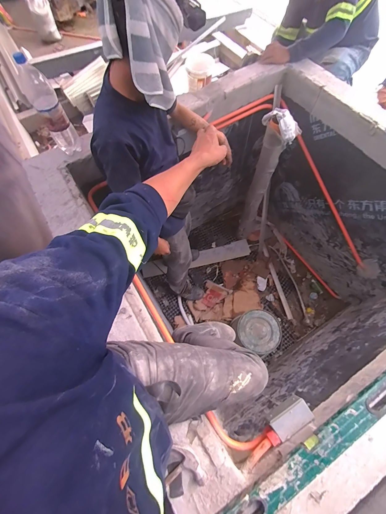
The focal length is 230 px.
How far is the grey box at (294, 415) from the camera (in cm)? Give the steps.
Edge pixels: (273, 430), (307, 404)
Real span ≈ 11.9 cm
Span in pixels = √((307 - 273)² + (430 - 404)²) = 43 px
Depth = focal length · real span / span in pixels = 230 · 11.9 / 43 = 63.7 cm
